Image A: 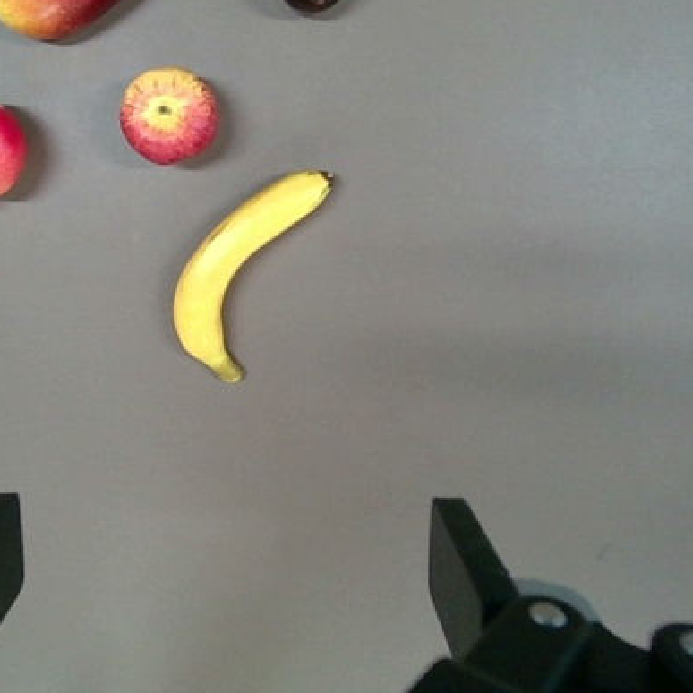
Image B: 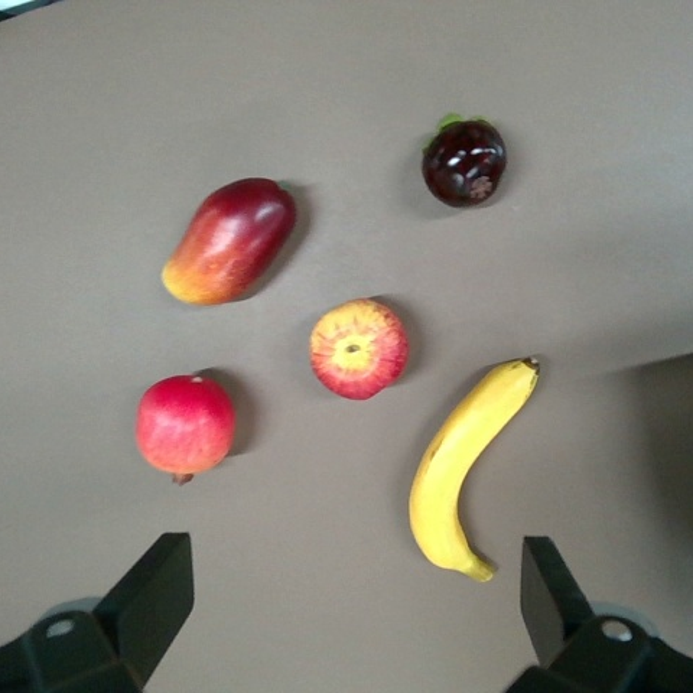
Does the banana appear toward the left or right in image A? left
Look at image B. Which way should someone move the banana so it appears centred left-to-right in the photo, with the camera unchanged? left
